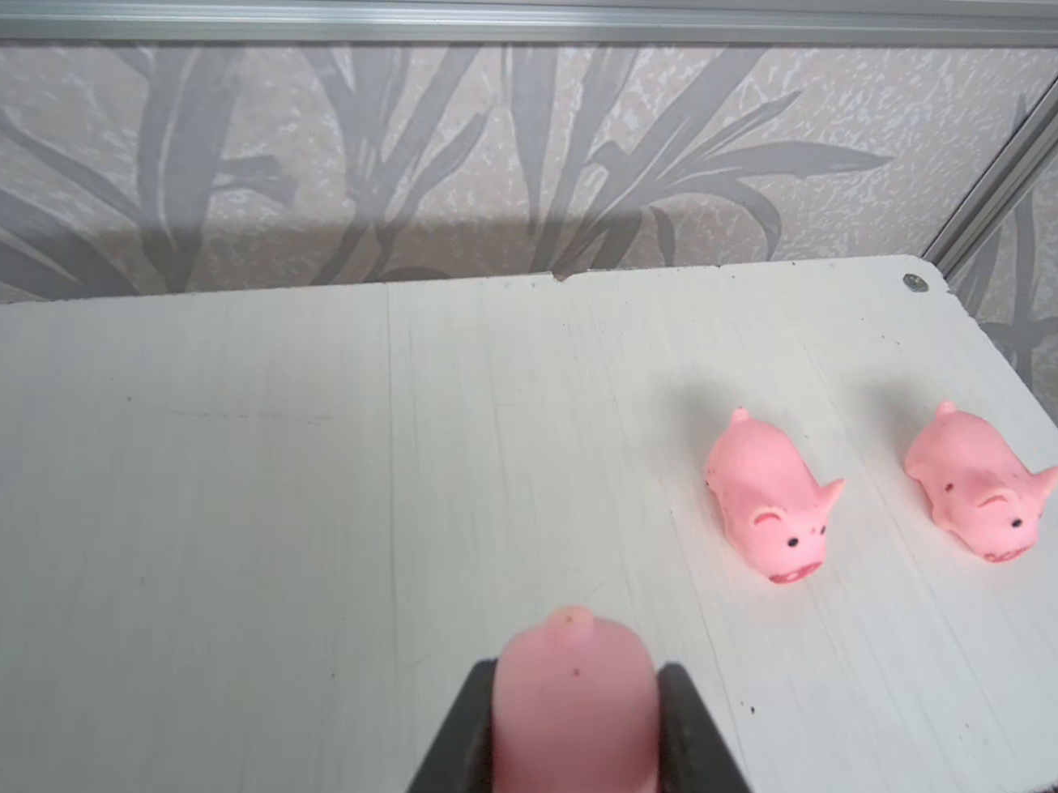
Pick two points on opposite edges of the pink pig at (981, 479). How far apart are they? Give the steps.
Physical span ≈ 3.3 cm
Endpoints: (950, 531), (1005, 442)
Apparent span = sqrt((1005 - 950)^2 + (531 - 442)^2) = 105 px
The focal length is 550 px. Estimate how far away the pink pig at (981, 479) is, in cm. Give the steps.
Distance from the camera = focal length * physical span / apparent span = 550 * 3.3 / 105 = 17.3 cm
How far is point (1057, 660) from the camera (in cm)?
17.3
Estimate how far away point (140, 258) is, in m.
0.39
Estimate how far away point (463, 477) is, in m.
0.18
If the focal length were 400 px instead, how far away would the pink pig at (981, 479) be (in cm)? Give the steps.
Distance from the camera = focal length * physical span / apparent span = 400 * 3.3 / 105 = 12.6 cm
